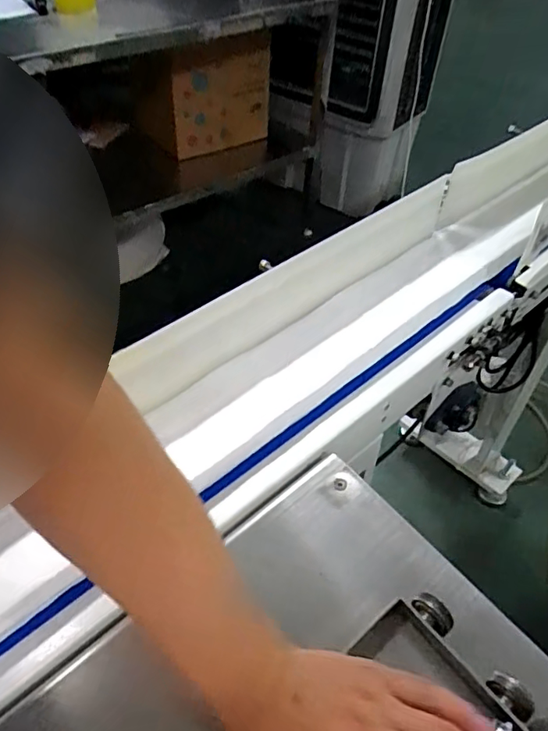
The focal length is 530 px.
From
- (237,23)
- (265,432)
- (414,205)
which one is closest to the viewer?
(265,432)

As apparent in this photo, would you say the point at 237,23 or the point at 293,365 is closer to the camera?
the point at 293,365

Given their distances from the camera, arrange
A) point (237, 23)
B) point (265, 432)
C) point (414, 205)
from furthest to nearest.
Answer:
point (237, 23) > point (414, 205) > point (265, 432)

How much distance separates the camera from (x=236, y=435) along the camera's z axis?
534mm

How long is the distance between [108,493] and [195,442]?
196 millimetres

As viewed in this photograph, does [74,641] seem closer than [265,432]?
Yes

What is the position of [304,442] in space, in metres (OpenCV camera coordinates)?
(0.029, 0.075, 0.520)

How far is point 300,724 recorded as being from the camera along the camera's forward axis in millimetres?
290

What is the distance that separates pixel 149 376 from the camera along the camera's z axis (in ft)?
1.550

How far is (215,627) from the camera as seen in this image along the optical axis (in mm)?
315

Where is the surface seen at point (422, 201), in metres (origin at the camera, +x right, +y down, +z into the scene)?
(0.190, -0.211, 0.683)

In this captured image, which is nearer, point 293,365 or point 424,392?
point 293,365

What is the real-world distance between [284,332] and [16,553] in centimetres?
32.9

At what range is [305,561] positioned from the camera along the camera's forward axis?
448mm

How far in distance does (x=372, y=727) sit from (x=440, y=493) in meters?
1.207

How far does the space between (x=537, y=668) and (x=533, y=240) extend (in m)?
0.473

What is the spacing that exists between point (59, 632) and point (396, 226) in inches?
21.31

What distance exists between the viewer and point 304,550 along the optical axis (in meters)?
0.454

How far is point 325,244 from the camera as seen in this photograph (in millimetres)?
584

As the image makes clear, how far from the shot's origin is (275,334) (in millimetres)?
575

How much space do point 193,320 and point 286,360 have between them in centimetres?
11.9

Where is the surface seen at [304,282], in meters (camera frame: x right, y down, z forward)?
(0.034, -0.092, 0.587)

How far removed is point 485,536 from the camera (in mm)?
1376
